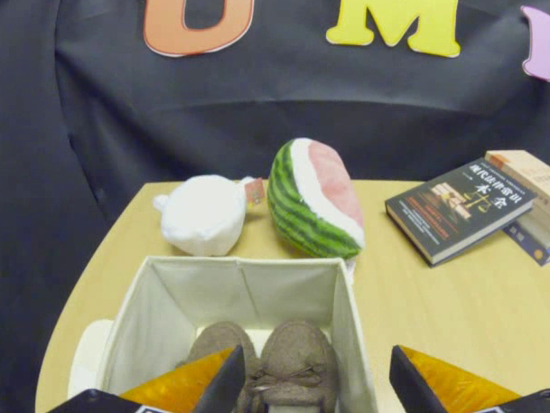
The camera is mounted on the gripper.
### How far from the camera would you say the table at <510, 320> is?
Around 30.1 cm.

### the depth at the plush watermelon slice at <312, 200>?
Around 41.1 cm.

### Is the white plush toy at <205, 214> less than 30 cm away from where the picture was taken?
No.

### From where the camera stands, is the spot at <464, 104> or the spot at <301, 380> closer?
The spot at <301, 380>.

### Camera-to-spot at <475, 178> range?
Around 48.5 cm.

### is the spot at <273, 141> nearer to camera compared to the spot at <279, 266>
No.

